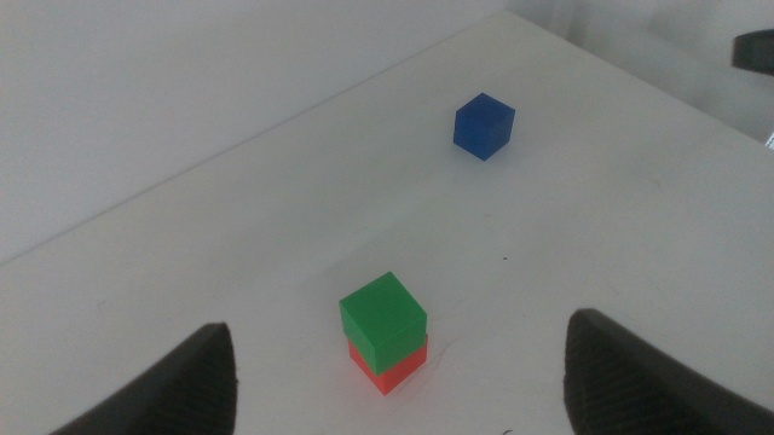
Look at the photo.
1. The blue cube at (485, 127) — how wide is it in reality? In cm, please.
about 7.4 centimeters
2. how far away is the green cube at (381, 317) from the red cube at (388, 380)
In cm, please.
about 7.6 centimeters
